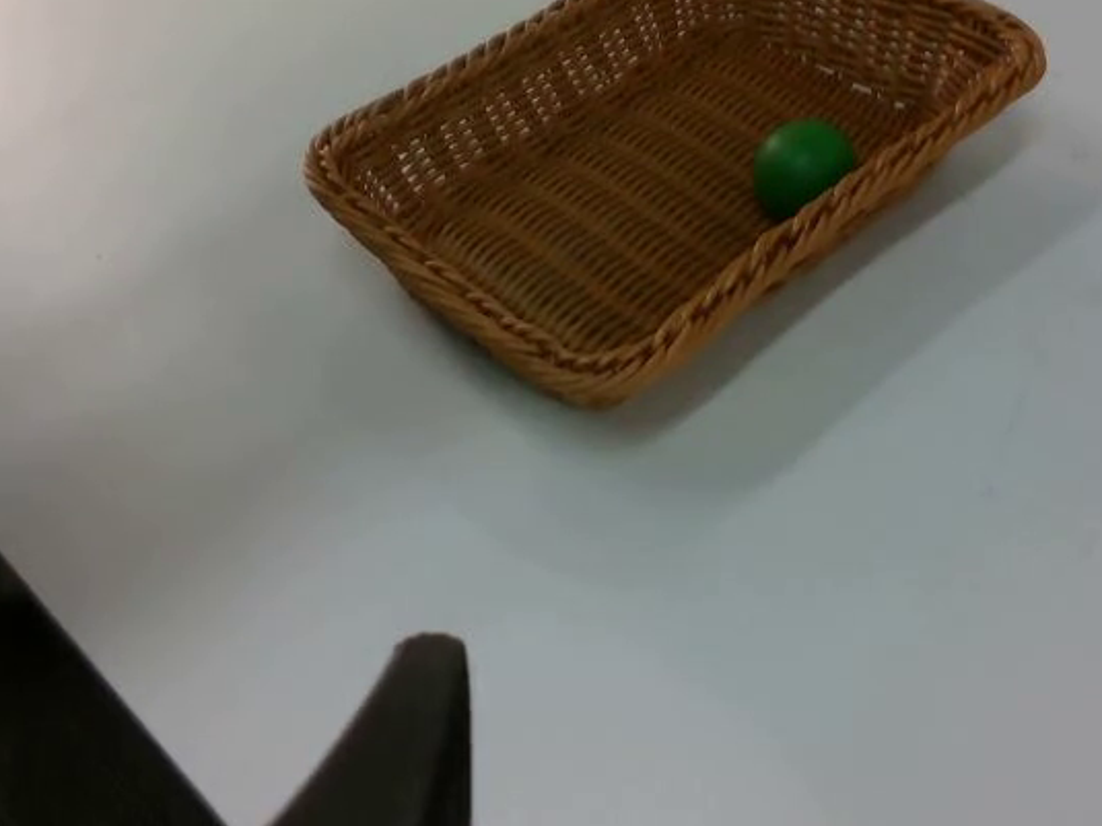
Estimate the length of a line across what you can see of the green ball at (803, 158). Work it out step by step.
Real size ≈ 4.4 cm
Opposite edges: (754, 193), (842, 131)
Size in pixels = √((842 − 754)² + (193 − 131)²) = 108 px
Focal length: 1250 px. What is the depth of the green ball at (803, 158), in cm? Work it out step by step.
Distance from the camera = focal length × real size ÷ size in pixels = 1250 × 4.4 ÷ 108 = 50.9 cm
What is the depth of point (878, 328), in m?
0.53
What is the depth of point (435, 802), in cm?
8.6
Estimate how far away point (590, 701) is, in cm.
42.3
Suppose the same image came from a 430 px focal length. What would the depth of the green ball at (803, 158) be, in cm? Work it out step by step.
Distance from the camera = focal length × real size ÷ size in pixels = 430 × 4.4 ÷ 108 = 17.5 cm
